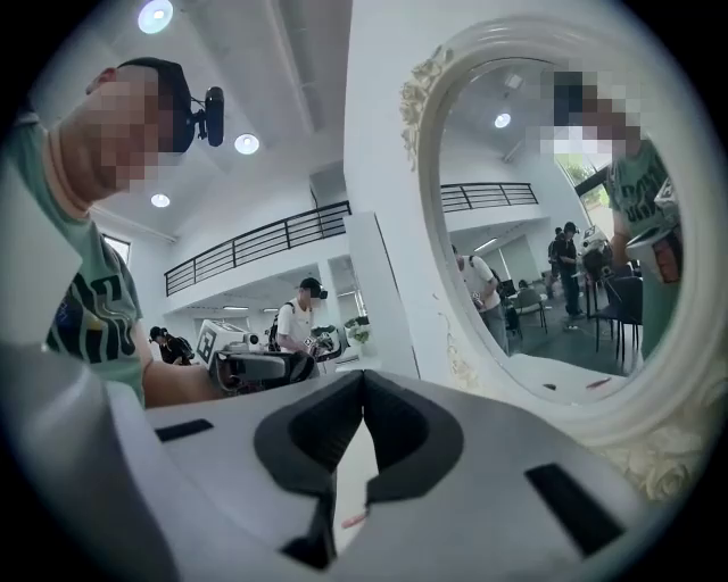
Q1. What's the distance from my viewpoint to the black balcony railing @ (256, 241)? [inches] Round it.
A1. 141 inches.

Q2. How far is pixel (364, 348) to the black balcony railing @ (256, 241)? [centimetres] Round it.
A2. 364 centimetres.

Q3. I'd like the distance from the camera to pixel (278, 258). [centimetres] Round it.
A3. 351 centimetres.

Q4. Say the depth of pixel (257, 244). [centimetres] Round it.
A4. 357 centimetres.

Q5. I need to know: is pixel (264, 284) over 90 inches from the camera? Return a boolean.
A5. True

